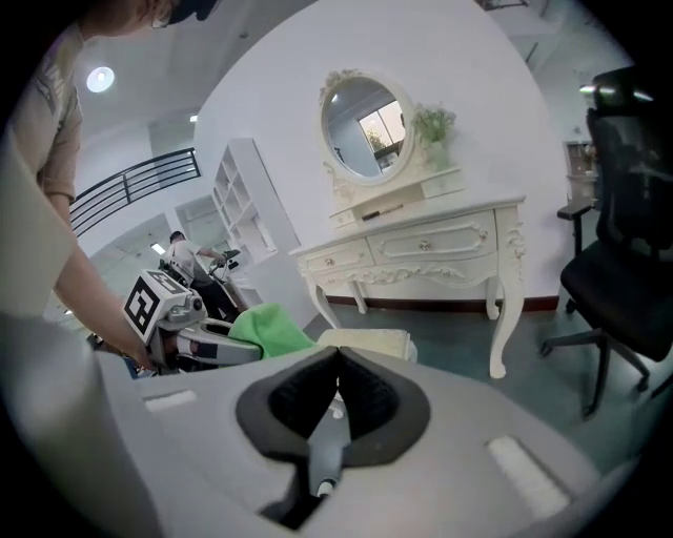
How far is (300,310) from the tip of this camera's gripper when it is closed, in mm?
1513

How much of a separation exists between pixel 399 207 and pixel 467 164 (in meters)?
0.387

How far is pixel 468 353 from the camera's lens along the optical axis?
65.3 cm

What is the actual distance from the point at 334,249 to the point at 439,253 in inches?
16.34

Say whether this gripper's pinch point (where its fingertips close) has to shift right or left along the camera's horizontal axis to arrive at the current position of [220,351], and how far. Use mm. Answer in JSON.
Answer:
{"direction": "left", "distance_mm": 130}

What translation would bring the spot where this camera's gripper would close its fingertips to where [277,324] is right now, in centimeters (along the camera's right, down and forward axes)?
(-7.4, 2.3, 9.5)

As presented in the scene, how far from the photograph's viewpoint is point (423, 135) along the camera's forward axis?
54.8 cm

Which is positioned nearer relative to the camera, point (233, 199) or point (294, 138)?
point (294, 138)

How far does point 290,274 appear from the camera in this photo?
1.482 m

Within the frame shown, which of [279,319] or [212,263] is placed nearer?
[279,319]

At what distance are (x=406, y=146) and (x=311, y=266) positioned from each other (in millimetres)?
786

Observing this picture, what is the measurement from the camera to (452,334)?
0.801 metres

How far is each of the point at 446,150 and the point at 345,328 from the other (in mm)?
1369

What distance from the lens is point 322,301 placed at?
99.0 centimetres

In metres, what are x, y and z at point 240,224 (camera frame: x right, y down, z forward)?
(-1.221, -0.558, 1.783)

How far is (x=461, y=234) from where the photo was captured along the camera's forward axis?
0.369 m

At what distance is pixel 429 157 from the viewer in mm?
595

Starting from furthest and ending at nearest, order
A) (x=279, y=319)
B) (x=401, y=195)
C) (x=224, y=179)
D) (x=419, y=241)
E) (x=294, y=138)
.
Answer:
(x=224, y=179), (x=294, y=138), (x=401, y=195), (x=419, y=241), (x=279, y=319)

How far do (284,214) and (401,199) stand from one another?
3.741ft

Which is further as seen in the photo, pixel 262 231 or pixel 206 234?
pixel 206 234

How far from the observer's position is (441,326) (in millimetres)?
894

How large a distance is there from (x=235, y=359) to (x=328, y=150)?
3.640ft

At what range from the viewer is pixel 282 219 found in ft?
4.759

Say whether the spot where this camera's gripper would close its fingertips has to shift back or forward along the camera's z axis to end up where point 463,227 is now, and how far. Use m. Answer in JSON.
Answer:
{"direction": "forward", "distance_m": 0.250}

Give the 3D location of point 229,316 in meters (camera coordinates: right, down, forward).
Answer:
(-1.465, 0.665, 1.875)

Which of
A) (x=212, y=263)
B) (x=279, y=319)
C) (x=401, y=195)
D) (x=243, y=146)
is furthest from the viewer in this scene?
(x=212, y=263)

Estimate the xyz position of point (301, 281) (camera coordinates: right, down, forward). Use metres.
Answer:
(-0.357, 0.128, 1.562)
